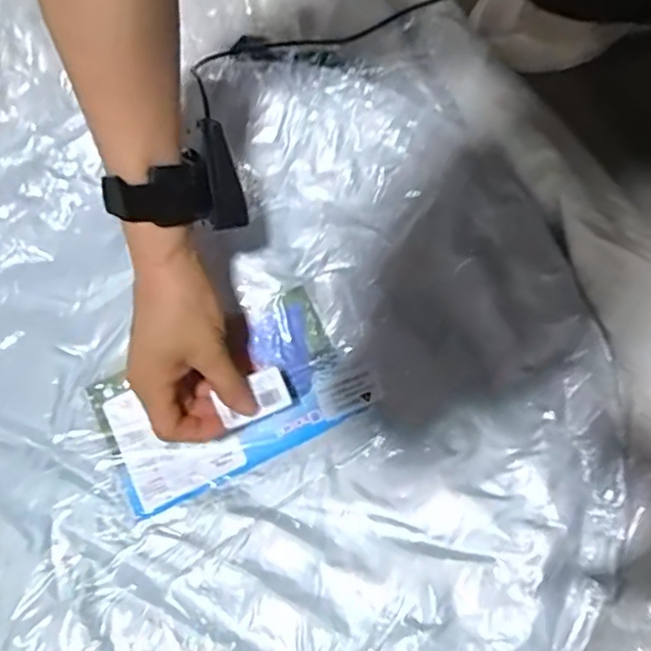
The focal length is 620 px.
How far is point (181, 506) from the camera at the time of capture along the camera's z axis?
1.428 ft

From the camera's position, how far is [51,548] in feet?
1.392

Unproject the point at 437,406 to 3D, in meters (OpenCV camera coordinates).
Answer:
(0.081, 0.058, 0.448)

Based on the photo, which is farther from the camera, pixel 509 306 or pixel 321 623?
pixel 509 306

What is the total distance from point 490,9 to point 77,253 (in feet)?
1.359

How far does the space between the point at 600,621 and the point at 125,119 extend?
423mm

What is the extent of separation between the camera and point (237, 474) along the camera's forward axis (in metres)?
0.448

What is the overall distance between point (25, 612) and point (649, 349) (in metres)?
0.456

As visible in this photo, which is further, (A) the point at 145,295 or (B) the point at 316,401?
(B) the point at 316,401

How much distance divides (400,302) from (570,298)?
12.4cm

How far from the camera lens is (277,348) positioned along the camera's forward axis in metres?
0.478

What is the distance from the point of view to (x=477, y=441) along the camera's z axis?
43.8 cm

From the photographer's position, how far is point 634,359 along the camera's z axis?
43.5 cm

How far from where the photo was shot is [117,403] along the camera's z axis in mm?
461

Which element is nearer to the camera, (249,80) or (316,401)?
(316,401)

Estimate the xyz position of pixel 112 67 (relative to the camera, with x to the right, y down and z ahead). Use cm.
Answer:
(-10.9, -13.2, 31.8)

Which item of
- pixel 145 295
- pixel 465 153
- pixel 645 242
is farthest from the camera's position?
pixel 465 153

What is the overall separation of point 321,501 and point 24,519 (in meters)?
0.206

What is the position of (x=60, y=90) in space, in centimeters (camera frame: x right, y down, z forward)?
(-22.7, -20.1, 53.4)

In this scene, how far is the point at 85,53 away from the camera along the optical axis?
312mm

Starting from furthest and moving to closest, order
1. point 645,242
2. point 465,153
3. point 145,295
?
point 465,153, point 645,242, point 145,295

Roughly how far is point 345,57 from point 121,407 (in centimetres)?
33.6

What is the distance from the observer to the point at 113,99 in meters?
0.327
